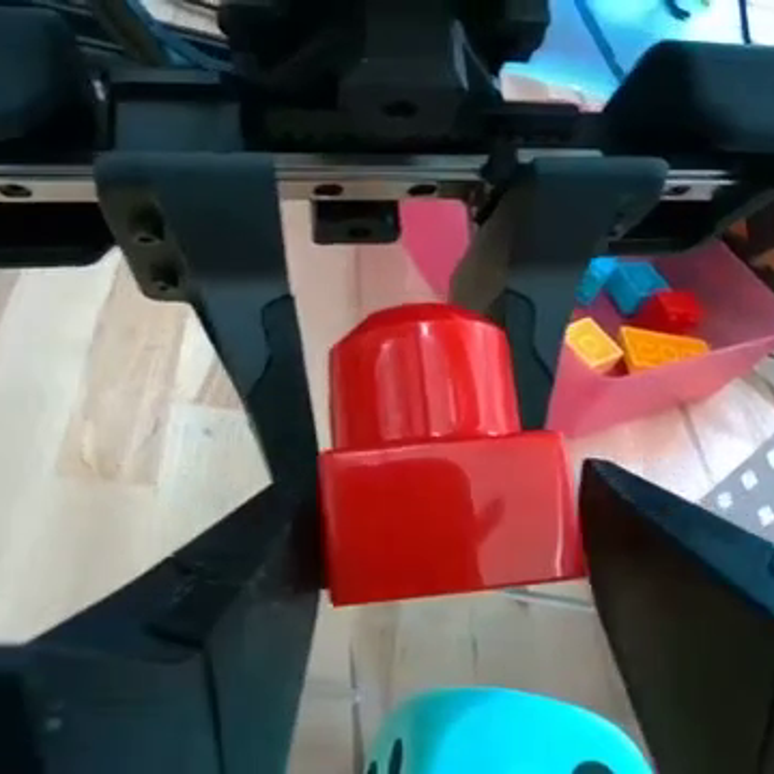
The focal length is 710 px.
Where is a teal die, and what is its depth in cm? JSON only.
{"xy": [467, 729], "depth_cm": 20.6}
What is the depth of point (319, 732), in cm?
26.7
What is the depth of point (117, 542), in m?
0.290
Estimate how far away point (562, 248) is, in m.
0.133
